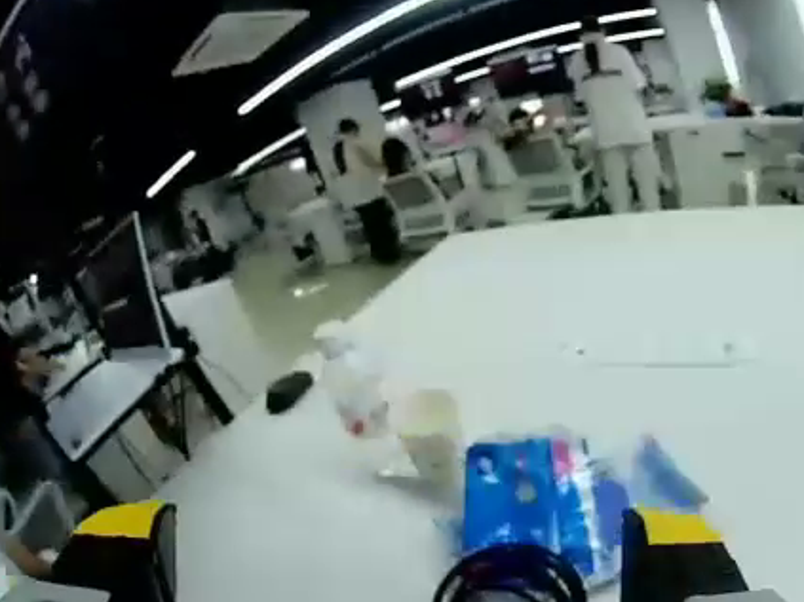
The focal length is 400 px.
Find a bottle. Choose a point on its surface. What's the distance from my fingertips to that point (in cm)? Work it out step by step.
Where the fingertips would meet: pixel (424, 484), depth ≈ 12.8 cm
Bottle: pixel (352, 378), depth ≈ 37.0 cm
Ahead = object depth - fingertip depth = 37.0 - 12.8 = 24.2 cm
Right of the fingertips ≈ -4.7 cm
Down from the fingertips ≈ -0.1 cm
Straight-line distance = √(ahead² + right² + down²) = √(24.2² + (-4.7)² + (-0.1)²) = 24.7 cm
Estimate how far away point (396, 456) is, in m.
0.438
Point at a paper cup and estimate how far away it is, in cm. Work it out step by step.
Pixel: (428, 416)
Edges: (406, 447), (460, 438)
Span in the image = √((460 - 406)² + (447 - 438)²) = 55 px
Actual span ≈ 5.0 cm
Depth = focal length × actual span / span in the image = 400 × 5.0 / 55 = 36.4 cm
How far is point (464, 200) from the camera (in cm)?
289.2
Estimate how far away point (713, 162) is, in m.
2.022
